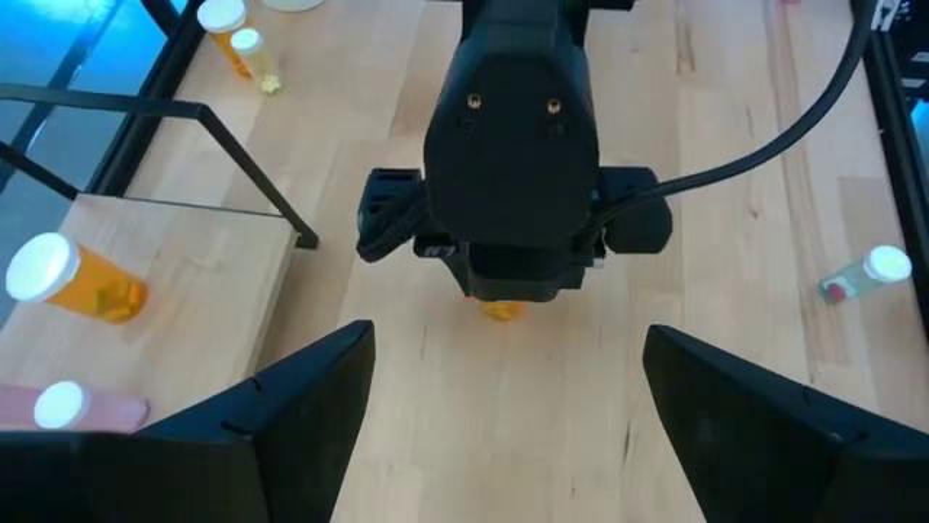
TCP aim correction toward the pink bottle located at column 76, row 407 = left by 237mm and down by 113mm
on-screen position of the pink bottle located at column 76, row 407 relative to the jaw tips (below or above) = below
